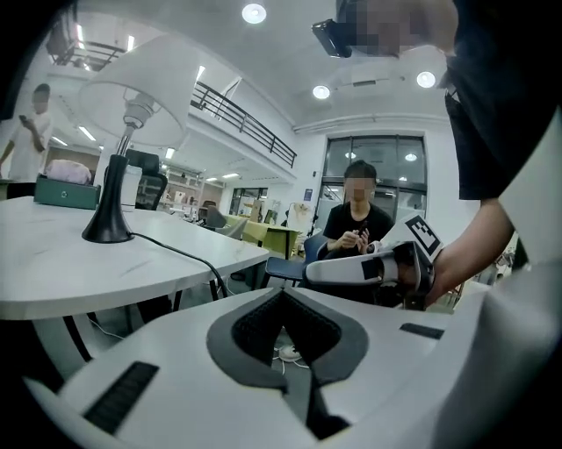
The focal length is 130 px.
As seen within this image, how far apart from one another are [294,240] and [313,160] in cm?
398.6

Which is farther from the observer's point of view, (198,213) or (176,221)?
(198,213)

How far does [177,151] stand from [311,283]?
4.854m

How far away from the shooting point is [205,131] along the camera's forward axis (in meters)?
2.397

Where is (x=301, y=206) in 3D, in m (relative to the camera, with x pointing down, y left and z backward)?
(-0.623, -0.754, -4.559)

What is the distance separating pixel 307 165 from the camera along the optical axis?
475.3cm

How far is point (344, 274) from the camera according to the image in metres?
0.122

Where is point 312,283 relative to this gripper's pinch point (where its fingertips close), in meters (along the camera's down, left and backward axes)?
(0.008, -0.025, -0.019)

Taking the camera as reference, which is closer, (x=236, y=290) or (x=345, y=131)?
(x=236, y=290)

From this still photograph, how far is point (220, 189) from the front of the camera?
5.488 meters

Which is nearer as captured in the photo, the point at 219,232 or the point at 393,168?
the point at 219,232

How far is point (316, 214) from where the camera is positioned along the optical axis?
4547 mm

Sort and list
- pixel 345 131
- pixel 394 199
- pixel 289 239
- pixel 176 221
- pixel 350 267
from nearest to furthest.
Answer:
pixel 350 267 → pixel 176 221 → pixel 289 239 → pixel 394 199 → pixel 345 131

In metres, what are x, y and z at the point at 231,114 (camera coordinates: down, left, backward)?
(-3.018, 1.327, -2.906)

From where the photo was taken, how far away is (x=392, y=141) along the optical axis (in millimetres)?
3235

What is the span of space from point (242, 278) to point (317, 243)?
0.975 metres

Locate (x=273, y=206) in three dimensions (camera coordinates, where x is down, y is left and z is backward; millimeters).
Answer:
(-711, 255, -5236)

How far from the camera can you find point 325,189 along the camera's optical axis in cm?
458.6

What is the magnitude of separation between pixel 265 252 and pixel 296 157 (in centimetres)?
555.9

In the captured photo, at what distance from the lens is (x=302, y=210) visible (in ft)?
14.799

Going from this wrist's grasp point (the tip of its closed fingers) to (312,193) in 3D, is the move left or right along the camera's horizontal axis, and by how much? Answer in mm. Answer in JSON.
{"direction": "right", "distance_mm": 1138}

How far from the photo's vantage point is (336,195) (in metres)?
4.328

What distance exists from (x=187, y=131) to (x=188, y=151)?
1.040m

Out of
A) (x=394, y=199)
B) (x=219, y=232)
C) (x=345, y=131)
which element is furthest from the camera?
(x=345, y=131)

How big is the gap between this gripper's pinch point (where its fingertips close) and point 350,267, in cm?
6.6

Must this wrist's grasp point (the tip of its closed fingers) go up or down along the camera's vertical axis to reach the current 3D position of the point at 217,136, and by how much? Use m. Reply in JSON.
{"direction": "up", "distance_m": 2.130}

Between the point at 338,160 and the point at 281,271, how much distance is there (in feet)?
15.582
